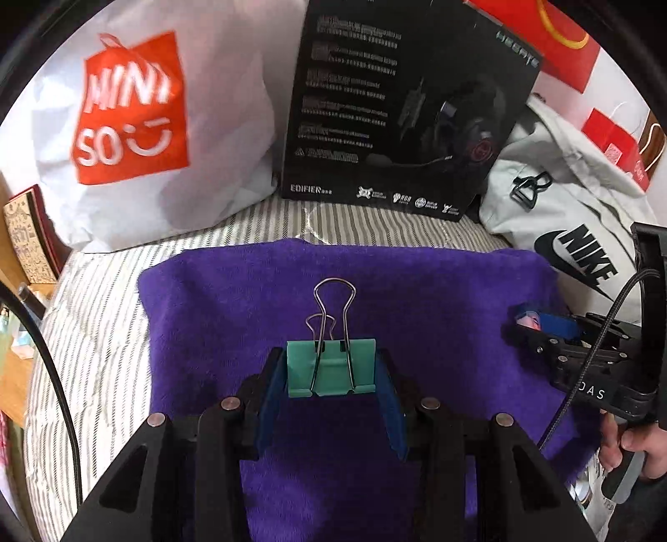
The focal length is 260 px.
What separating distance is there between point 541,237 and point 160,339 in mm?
355

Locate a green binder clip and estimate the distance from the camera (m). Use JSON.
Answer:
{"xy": [330, 367], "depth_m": 0.112}

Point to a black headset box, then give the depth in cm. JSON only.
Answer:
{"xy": [400, 104], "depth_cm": 16.1}

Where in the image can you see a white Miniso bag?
[138, 121]

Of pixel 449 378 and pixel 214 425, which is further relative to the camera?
pixel 449 378

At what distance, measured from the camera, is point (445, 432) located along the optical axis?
0.198 ft

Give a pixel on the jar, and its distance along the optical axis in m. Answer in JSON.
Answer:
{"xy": [526, 320], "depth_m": 0.166}

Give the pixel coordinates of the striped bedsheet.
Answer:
(96, 313)

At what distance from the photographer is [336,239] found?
220 millimetres

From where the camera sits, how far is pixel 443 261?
0.580 ft

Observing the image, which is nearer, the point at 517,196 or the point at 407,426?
the point at 407,426

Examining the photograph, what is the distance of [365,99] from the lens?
15.8 cm

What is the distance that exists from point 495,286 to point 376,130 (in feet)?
0.564

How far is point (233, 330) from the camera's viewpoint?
0.142 m

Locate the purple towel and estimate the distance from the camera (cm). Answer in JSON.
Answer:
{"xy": [438, 292], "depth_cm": 18.8}

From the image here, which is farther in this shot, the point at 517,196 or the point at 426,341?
the point at 517,196

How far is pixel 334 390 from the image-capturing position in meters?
0.110

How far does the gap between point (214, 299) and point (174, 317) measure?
1.09 inches

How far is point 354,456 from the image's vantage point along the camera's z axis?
119 mm

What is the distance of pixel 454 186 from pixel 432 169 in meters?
0.037

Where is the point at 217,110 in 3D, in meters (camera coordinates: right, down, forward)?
(-0.063, -0.100, 0.107)

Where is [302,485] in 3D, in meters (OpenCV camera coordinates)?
(-0.014, 0.103, 0.105)

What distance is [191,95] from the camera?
0.083 m
